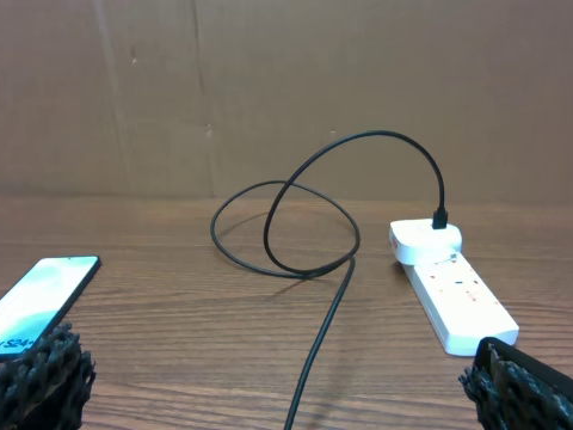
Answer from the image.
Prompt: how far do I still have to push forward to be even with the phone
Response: 0.236 m

